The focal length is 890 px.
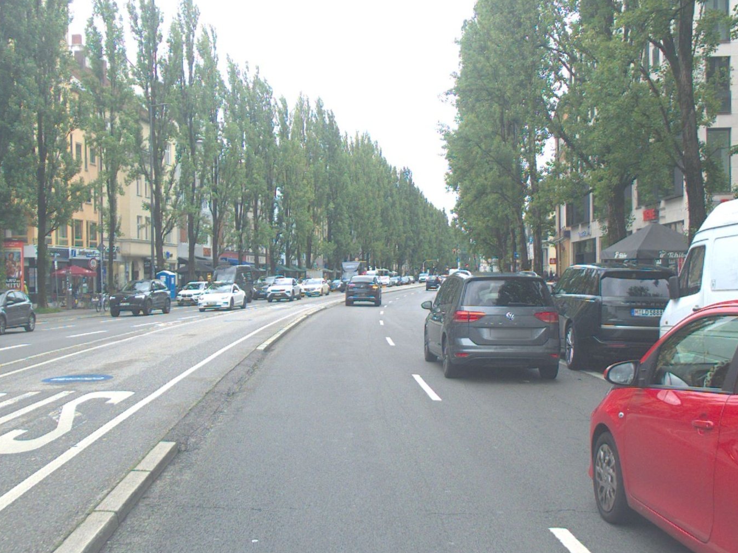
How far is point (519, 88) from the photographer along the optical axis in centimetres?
3297

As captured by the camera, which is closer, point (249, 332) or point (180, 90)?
point (249, 332)

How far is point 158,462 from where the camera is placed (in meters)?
6.85

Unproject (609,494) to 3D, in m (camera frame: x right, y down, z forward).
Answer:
(1.73, 1.50, 6.48)

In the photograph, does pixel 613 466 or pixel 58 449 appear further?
pixel 58 449

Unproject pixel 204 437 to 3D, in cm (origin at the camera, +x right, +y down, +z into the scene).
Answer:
(-157, 146, 836)

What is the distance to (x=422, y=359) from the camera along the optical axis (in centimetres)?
1713

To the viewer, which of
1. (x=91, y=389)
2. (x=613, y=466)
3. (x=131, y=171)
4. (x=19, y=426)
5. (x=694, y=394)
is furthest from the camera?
(x=131, y=171)

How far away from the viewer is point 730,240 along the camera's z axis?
1084cm

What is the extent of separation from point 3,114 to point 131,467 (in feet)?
140

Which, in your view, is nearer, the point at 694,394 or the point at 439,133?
the point at 694,394

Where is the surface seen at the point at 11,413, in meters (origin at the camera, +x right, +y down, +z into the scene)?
(-3.86, 1.42, 9.39)

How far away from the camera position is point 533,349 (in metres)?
13.1

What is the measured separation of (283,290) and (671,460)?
2303 inches

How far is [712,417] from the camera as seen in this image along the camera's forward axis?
4523 mm

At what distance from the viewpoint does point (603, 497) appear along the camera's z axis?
21.0ft

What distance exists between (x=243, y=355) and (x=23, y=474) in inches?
374

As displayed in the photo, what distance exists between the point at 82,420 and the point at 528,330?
6.87 meters

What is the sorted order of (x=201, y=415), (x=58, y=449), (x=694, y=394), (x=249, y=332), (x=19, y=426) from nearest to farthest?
(x=694, y=394)
(x=58, y=449)
(x=19, y=426)
(x=201, y=415)
(x=249, y=332)

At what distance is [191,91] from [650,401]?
73689 millimetres

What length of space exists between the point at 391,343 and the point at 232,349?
15.1 feet

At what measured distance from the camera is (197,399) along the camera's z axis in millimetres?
10457

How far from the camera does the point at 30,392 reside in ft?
37.0
